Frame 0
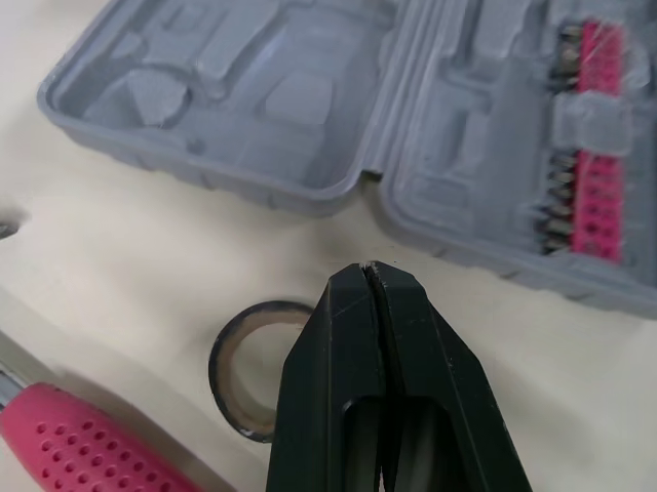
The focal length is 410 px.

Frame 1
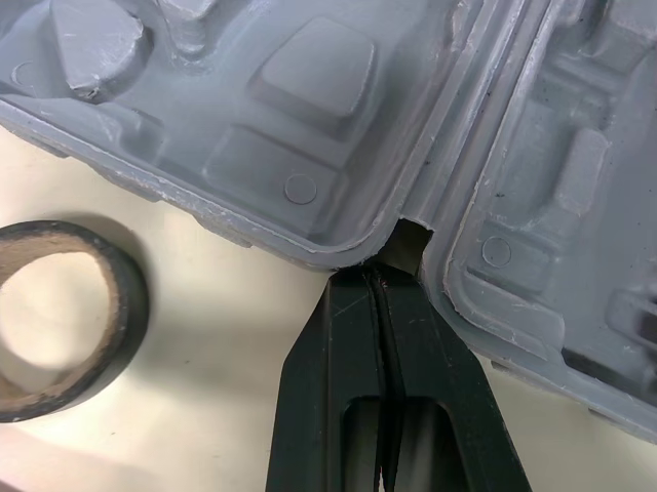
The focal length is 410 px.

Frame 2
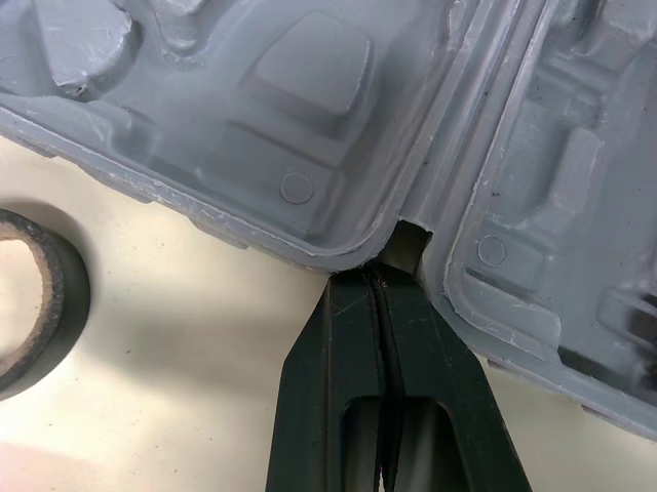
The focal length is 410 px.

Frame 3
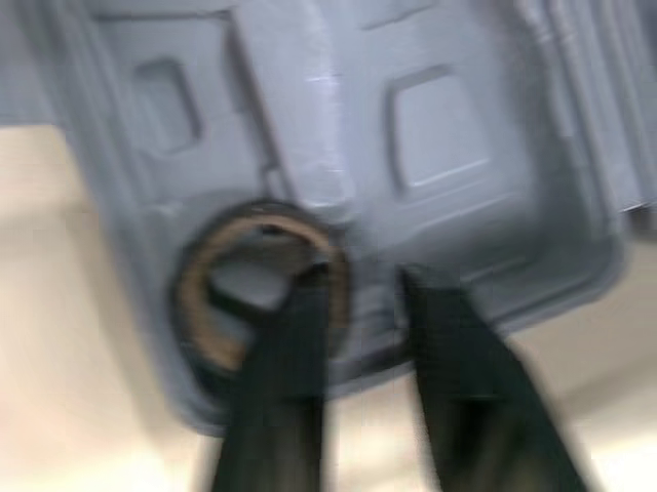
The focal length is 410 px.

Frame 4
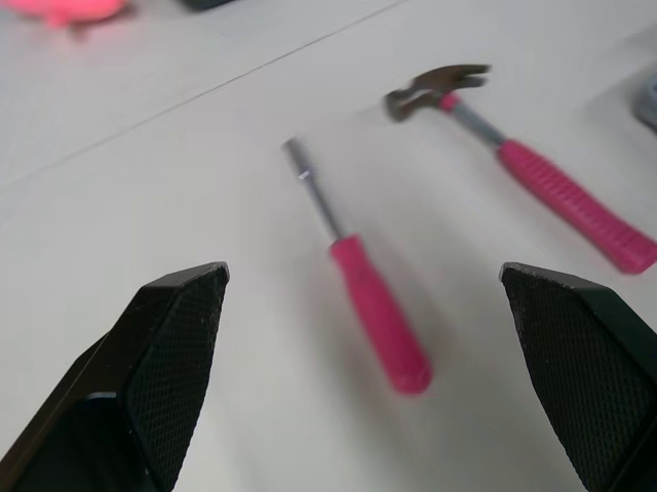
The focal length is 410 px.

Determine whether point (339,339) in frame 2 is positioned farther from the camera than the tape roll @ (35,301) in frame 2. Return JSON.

{"result": false}

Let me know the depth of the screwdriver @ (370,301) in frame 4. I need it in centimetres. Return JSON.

{"result_cm": 19.6}

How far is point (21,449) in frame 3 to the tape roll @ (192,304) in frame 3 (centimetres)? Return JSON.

{"result_cm": 6.8}

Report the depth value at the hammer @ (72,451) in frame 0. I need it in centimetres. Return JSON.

{"result_cm": 10.9}

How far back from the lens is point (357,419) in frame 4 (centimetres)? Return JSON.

{"result_cm": 18.4}

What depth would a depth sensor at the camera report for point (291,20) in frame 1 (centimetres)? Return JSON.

{"result_cm": 10.8}

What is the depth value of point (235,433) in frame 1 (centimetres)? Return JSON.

{"result_cm": 9.1}

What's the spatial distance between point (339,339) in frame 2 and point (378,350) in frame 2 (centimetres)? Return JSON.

{"result_cm": 0.6}

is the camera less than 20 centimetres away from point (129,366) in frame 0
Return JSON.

{"result": true}

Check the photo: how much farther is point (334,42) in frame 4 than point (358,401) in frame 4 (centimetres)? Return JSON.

{"result_cm": 13.7}

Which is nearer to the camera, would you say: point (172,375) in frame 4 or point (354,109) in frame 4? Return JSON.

{"result": "point (172,375) in frame 4"}

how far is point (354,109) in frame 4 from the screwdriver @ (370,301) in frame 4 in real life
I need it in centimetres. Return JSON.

{"result_cm": 14.9}

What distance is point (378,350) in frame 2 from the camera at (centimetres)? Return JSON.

{"result_cm": 6.4}

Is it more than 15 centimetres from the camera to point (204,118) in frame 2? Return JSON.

{"result": false}

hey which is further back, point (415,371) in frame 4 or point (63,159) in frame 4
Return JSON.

{"result": "point (63,159) in frame 4"}

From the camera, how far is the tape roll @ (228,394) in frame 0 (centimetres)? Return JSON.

{"result_cm": 12.7}

